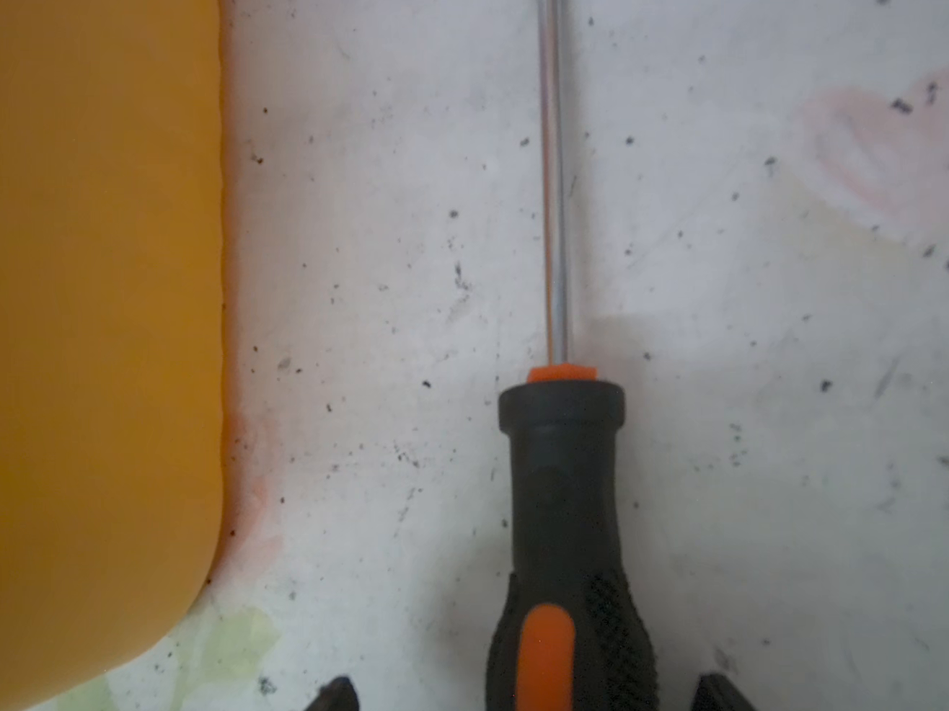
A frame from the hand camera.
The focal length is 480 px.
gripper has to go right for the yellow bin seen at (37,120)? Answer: No
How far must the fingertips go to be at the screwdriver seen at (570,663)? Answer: 2.2 cm away.
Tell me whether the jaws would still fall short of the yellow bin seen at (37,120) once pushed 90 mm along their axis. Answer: No
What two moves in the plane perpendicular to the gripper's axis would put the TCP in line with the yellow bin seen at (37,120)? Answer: Go 8.5 cm left and 9.3 cm up.
